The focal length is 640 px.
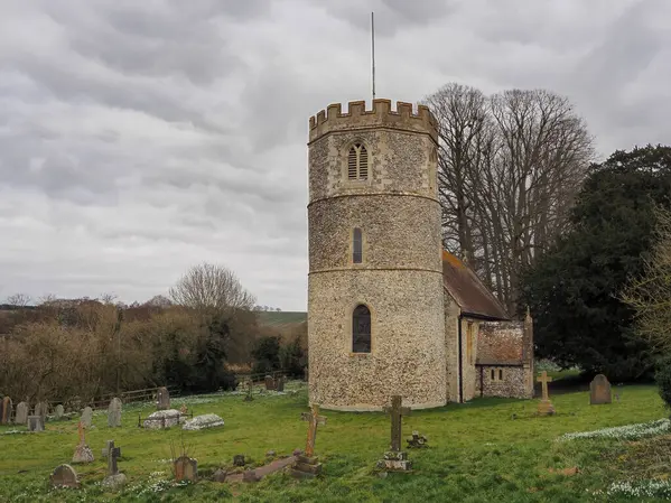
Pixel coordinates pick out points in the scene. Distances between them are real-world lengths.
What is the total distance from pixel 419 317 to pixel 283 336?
104 ft

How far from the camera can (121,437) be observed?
717 inches

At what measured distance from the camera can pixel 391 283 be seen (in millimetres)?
20327

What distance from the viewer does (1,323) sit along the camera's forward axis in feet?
171

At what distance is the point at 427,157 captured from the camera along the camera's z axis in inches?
843

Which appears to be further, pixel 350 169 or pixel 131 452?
pixel 350 169

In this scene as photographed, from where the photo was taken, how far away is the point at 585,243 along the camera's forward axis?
86.7ft

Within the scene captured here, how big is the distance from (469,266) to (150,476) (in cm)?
2259

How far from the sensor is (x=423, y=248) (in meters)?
20.9

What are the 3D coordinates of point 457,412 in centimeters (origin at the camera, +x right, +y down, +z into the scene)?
(367, 485, 1928)

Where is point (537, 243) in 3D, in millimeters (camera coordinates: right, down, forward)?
(11268, -439, 35834)

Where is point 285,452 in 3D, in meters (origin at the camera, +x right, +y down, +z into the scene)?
(-1.11, 4.41, 14.09)

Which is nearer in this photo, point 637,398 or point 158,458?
point 158,458

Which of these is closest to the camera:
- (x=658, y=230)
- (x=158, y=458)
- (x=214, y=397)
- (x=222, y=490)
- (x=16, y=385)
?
(x=222, y=490)

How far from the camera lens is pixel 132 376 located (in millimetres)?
31697

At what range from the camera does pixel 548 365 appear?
38020 millimetres

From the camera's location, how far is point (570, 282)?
2652cm

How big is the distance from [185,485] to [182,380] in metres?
22.8

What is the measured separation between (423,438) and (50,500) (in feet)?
23.6

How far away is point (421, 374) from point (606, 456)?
33.3ft

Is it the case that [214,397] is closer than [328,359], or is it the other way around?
[328,359]

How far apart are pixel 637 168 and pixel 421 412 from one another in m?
16.5

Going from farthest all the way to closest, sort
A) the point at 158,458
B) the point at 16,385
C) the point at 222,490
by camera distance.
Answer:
1. the point at 16,385
2. the point at 158,458
3. the point at 222,490
